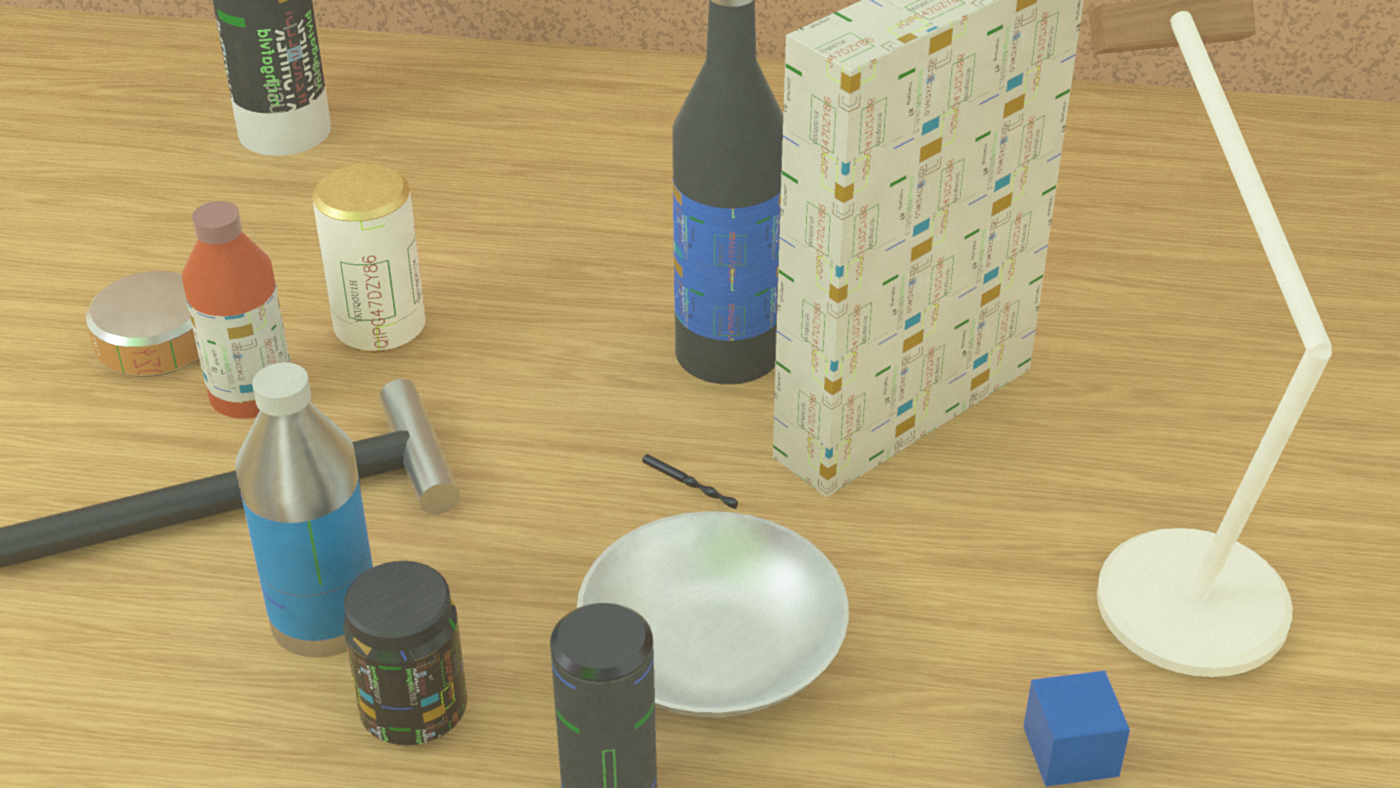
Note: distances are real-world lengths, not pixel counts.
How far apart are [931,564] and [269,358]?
463 millimetres

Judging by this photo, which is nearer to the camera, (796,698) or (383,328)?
(796,698)

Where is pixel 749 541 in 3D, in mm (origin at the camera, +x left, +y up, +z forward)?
(-31, -91, 1181)

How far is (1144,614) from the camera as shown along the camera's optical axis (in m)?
1.145

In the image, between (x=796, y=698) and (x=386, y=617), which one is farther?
(x=796, y=698)

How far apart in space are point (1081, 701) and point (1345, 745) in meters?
0.163

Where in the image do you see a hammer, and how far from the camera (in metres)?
[223, 493], 1.220 metres

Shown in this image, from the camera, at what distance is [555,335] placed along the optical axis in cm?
137.5

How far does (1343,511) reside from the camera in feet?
4.057

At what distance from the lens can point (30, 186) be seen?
4.982ft

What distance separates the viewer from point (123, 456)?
4.194 feet

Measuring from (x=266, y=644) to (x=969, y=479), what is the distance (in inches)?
18.21

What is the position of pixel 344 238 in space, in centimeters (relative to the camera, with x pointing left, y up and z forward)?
(24.1, 10.5, 129.2)

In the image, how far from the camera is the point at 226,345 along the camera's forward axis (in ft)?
4.149

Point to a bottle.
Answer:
[302,513]

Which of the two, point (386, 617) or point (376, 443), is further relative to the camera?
point (376, 443)

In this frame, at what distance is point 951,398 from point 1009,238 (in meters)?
0.121

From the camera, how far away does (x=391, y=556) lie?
1207 millimetres

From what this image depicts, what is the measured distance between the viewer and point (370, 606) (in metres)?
1.045
